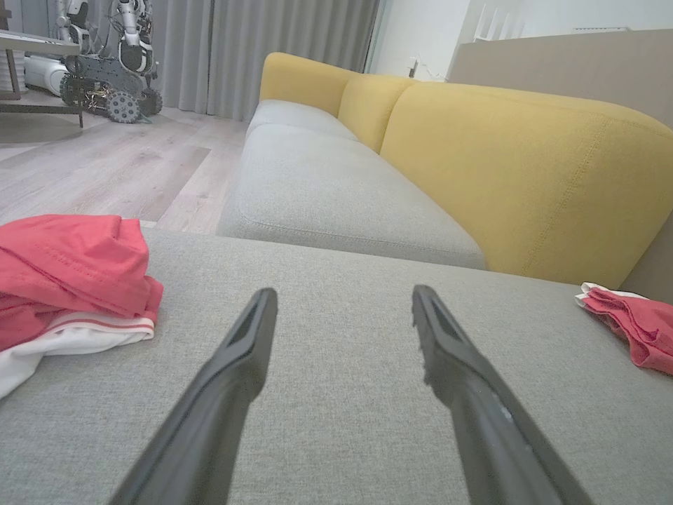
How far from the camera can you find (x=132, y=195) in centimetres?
138.3

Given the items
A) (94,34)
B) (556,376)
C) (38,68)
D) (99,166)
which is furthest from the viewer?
(94,34)

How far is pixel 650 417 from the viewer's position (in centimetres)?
29.8

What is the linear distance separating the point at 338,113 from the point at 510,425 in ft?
9.36

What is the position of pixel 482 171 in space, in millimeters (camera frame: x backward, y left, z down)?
(-874, -372, -206)

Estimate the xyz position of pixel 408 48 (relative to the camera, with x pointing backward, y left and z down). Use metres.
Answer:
(-2.354, -0.488, -1.381)

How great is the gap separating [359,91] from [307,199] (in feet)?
5.75

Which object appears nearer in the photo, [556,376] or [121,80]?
[556,376]

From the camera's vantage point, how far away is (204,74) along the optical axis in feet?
10.73

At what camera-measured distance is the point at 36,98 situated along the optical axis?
2.47 meters

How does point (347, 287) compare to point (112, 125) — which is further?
point (112, 125)

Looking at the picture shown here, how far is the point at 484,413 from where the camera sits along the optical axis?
2.50 inches

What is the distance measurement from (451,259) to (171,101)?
137.31 inches

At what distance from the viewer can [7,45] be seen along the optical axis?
1.41 metres

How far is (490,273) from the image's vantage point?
0.54m

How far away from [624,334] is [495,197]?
45.9 centimetres

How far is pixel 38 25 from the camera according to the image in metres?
2.85

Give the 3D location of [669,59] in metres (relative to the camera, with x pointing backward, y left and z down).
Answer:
(-0.760, -0.774, -0.452)

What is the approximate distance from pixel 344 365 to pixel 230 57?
3655 mm

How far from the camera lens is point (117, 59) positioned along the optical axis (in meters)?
2.39

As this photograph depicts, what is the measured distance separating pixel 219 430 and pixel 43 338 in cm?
22.8

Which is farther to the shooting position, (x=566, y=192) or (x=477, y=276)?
(x=566, y=192)

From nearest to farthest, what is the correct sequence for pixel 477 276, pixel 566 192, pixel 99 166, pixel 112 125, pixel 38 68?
pixel 477 276 < pixel 566 192 < pixel 99 166 < pixel 112 125 < pixel 38 68
